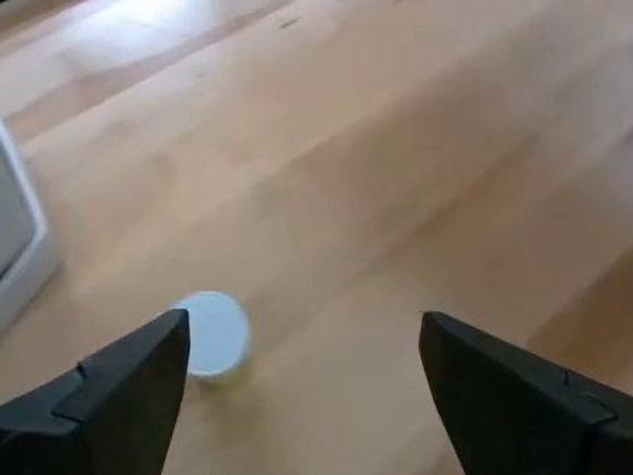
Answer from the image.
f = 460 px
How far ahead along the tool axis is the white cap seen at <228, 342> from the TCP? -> 2.5 cm
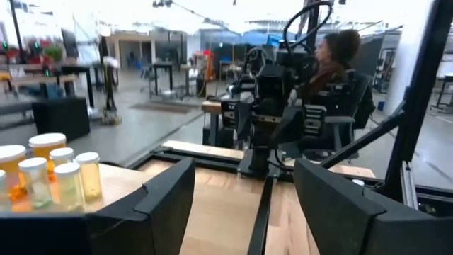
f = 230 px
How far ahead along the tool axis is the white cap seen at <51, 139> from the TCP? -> 22.3 cm
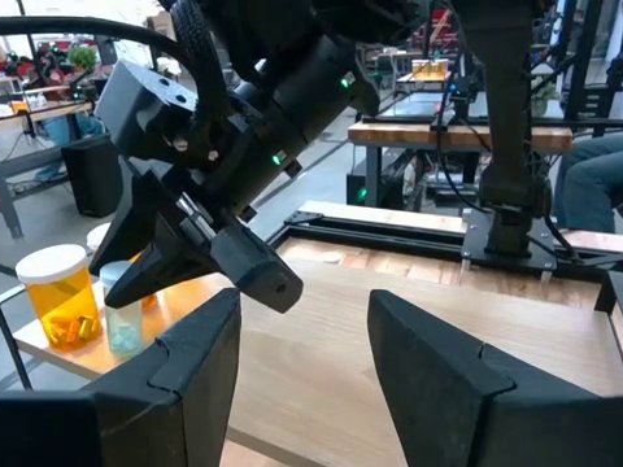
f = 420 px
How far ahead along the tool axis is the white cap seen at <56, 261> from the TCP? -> 16.4 cm
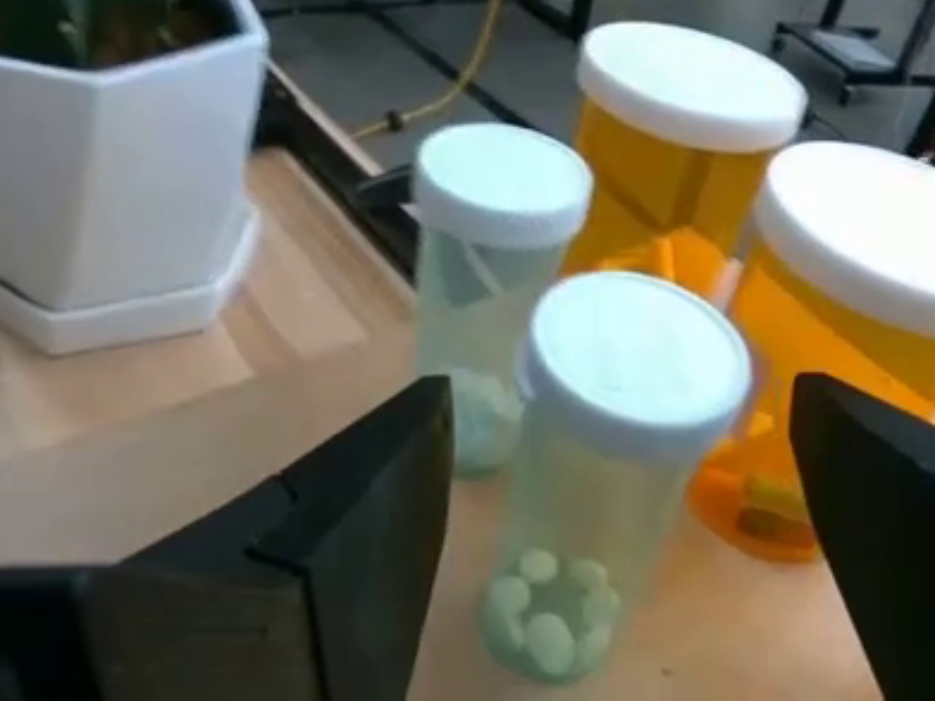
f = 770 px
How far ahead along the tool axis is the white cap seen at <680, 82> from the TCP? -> 5.2 cm
